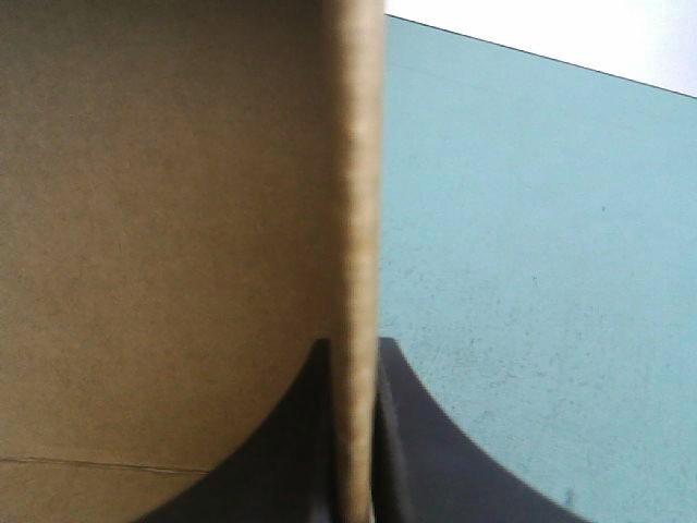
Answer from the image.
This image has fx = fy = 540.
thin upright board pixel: <164, 218>
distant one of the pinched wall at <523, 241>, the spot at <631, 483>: the pinched wall at <523, 241>
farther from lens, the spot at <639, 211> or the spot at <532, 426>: the spot at <639, 211>
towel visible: false
